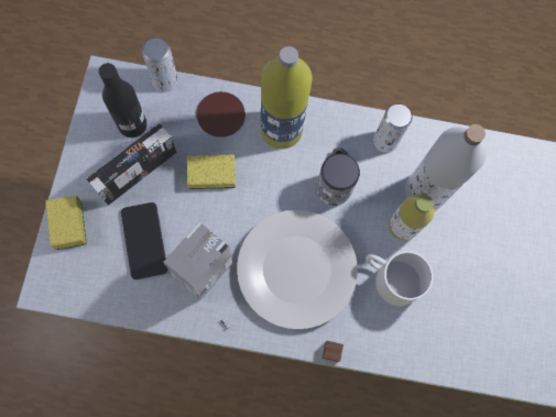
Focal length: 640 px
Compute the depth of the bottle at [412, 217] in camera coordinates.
3.8 ft from the camera.
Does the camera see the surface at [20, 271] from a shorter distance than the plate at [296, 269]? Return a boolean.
False
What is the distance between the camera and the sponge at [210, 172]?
Its depth is about 4.2 ft.
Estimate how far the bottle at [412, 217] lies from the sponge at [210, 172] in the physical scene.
That's roughly 1.3 ft.
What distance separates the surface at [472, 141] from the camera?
It's roughly 3.3 ft from the lens.
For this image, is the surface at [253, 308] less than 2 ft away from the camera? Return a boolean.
False
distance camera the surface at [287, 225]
That's 4.2 ft.
